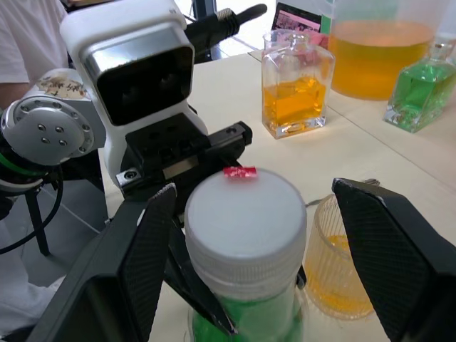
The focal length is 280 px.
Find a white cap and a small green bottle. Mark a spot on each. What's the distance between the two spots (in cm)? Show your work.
White cap: pixel (246, 224), depth ≈ 8.4 cm
Small green bottle: pixel (425, 85), depth ≈ 39.1 cm
Offset across the image ≈ 30.5 cm
Depth offset = 39.1 - 8.4 = 30.7 cm
Distance = √(offset across the image² + depth offset²) = √(30.5² + 30.7²) = 43.3 cm
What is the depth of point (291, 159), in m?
0.40
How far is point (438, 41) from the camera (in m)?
0.38
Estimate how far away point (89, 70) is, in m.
0.10
